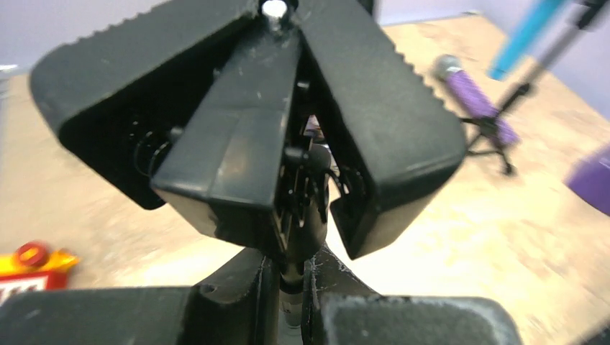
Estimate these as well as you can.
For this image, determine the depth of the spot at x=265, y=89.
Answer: 2.1 inches
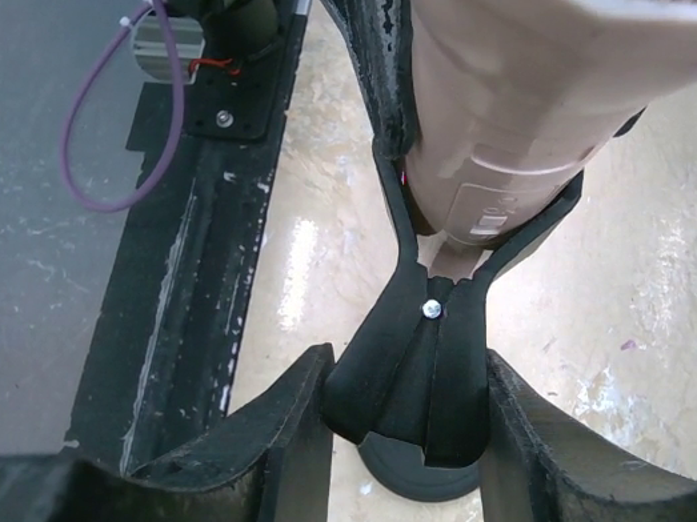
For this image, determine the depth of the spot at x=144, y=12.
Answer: 21.6 inches
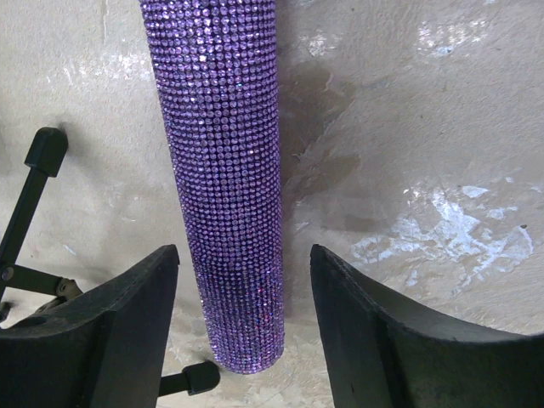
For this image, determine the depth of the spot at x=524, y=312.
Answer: 6.4 inches
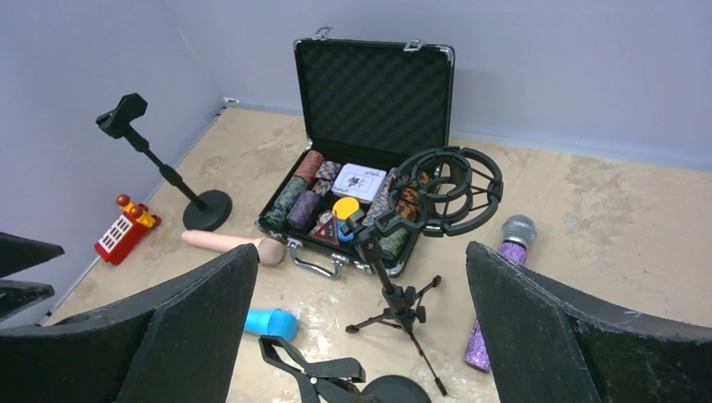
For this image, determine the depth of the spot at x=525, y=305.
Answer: 3.7 inches
